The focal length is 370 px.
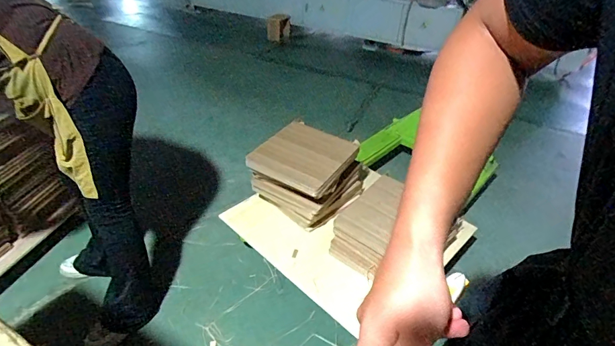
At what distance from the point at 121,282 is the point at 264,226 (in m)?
0.673

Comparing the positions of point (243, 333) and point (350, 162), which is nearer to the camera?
point (243, 333)

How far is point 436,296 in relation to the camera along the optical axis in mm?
312

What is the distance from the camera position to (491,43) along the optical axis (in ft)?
1.174

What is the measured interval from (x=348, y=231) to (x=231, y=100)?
1.625 meters

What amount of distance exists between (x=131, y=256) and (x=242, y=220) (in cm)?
52.9

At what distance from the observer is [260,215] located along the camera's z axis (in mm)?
1763

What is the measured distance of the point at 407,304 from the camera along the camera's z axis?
0.313 metres

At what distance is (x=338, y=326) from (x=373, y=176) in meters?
0.954

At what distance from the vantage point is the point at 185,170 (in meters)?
2.086

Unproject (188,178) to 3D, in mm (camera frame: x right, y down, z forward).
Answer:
(-654, 28, 2068)

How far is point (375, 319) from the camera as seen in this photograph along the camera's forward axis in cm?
32.8

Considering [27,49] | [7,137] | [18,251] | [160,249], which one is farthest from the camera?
[160,249]

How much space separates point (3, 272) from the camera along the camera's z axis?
145.0cm

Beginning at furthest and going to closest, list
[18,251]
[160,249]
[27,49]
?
[160,249], [18,251], [27,49]

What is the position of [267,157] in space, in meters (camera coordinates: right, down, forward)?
(-0.164, -0.062, 1.543)

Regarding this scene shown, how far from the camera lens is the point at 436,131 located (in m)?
0.371

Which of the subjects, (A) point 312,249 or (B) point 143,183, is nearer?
(A) point 312,249

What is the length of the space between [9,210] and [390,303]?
167.8 centimetres

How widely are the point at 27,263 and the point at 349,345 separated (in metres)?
1.343

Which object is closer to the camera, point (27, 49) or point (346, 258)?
point (27, 49)

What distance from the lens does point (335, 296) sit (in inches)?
58.55

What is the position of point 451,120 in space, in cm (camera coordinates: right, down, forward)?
(14.0, -5.1, 36.5)
